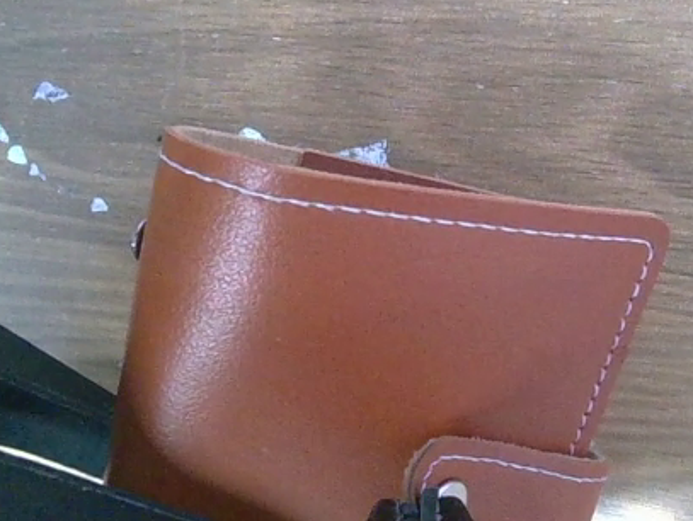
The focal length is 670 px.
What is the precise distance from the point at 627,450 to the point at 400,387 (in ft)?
0.164

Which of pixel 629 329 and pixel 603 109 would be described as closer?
pixel 629 329

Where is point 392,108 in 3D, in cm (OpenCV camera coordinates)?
(0.9, -2.9, 12.8)

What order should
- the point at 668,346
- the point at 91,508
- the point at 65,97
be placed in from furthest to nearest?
the point at 65,97
the point at 668,346
the point at 91,508

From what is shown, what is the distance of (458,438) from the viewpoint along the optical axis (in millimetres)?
97

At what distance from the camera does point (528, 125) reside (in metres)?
0.120

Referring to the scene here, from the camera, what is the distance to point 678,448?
11.4 cm

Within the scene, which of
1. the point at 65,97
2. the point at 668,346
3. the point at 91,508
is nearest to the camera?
the point at 91,508

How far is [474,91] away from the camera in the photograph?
12.3 cm

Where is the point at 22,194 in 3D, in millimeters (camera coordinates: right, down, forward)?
(-72, -14, 157)

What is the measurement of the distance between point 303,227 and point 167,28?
0.241 feet

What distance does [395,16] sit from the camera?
127 millimetres

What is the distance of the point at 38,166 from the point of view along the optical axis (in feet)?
0.511

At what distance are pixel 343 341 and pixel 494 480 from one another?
32 mm

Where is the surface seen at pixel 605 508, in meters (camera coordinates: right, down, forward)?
(0.049, 0.047, 0.118)

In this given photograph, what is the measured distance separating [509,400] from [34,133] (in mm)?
119

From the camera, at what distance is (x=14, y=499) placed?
78 millimetres

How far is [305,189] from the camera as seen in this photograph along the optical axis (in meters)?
0.091

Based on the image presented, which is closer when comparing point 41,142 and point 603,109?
point 603,109

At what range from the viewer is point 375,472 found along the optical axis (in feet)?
0.336

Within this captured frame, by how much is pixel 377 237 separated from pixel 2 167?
10.6 centimetres

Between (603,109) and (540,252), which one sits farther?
(603,109)

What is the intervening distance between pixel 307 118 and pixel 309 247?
49mm
